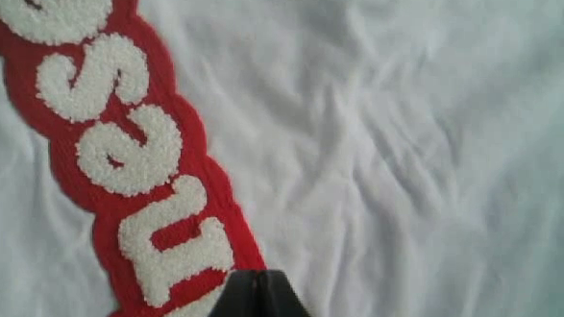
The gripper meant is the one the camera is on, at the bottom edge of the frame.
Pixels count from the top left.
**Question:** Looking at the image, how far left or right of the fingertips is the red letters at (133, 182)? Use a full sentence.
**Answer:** Relative to the jaws, the side-to-side position of the red letters at (133, 182) is 5.7 cm left.

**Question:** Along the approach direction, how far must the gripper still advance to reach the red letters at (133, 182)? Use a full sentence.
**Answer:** Only counting the approach direction, the red letters at (133, 182) are forward of the fingertip plane by 10.2 cm.

